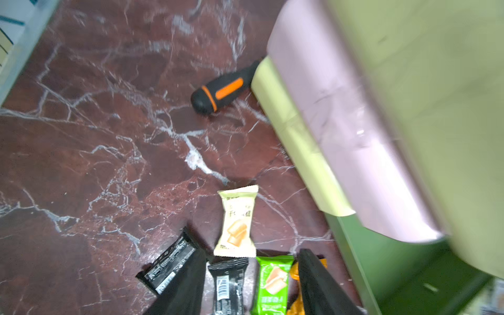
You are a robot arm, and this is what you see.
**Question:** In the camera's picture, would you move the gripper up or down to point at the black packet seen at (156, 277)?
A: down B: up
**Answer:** A: down

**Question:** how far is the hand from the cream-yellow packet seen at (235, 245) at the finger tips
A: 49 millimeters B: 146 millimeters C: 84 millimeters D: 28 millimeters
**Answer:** B: 146 millimeters

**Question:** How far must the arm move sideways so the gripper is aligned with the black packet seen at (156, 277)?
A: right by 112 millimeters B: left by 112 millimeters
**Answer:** B: left by 112 millimeters

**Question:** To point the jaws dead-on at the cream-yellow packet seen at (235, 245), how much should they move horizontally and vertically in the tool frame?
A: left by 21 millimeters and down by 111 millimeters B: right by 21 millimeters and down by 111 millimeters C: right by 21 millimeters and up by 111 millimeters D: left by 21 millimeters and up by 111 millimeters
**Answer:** A: left by 21 millimeters and down by 111 millimeters

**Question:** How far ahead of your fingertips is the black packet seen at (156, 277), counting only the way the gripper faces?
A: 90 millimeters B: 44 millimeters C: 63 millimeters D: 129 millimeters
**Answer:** C: 63 millimeters

